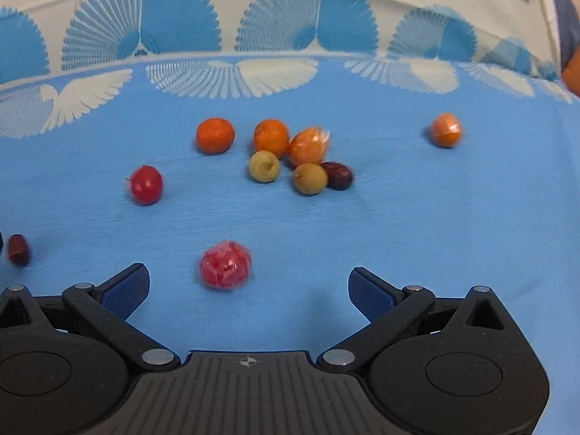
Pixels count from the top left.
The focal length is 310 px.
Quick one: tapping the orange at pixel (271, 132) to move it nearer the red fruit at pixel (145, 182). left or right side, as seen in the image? right
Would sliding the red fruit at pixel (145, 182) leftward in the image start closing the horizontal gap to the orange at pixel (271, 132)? no
